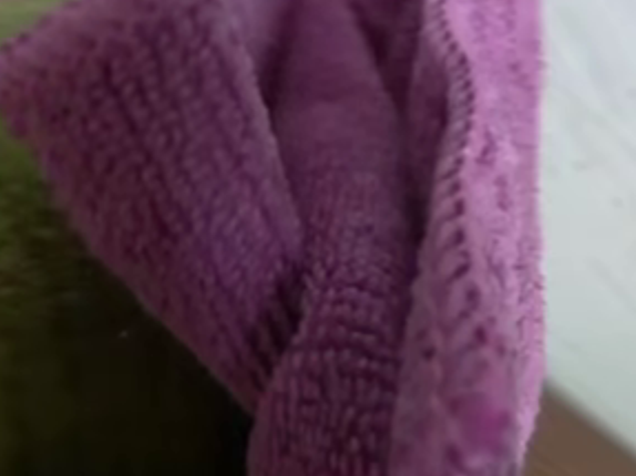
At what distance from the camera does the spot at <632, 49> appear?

23.7 centimeters

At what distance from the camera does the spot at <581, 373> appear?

43.3 centimeters

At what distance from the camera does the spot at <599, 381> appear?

44.2 centimeters

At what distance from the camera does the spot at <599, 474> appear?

44.4 centimeters

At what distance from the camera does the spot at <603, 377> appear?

44.1 centimeters

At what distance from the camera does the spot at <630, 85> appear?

25.0 centimeters

